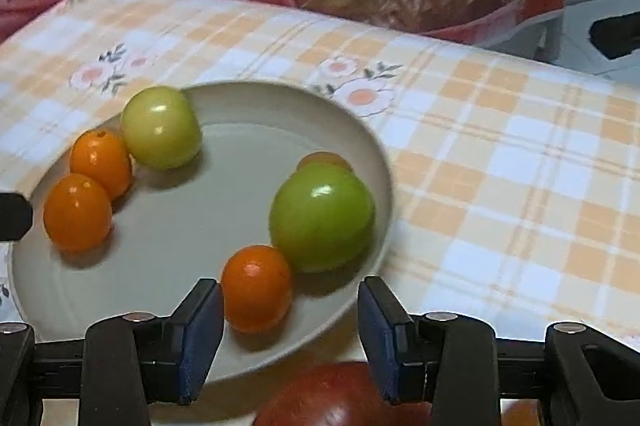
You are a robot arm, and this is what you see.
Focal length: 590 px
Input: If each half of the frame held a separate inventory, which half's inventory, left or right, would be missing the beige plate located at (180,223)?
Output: right
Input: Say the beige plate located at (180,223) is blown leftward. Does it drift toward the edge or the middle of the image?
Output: the edge
